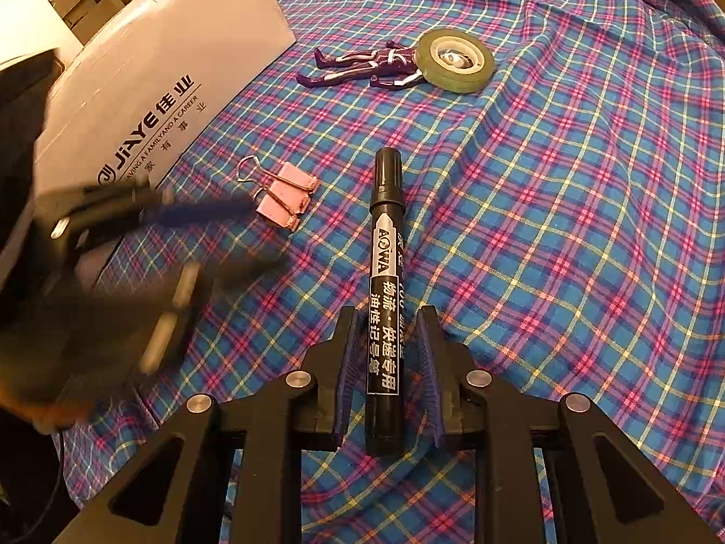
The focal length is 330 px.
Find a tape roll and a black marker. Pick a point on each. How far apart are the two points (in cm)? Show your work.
Tape roll: at (454, 61), depth ≈ 17.6 cm
Black marker: at (386, 290), depth ≈ 12.2 cm
Offset in the image plane ≈ 13.0 cm
Depth offset = 17.6 - 12.2 = 5.4 cm
Distance = √(offset in the image plane² + depth offset²) = √(13.0² + 5.4²) = 14.1 cm
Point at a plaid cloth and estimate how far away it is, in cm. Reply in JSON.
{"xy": [573, 200], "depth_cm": 13.1}
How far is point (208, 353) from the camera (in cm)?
14.4
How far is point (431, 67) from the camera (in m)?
0.177
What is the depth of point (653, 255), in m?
0.110
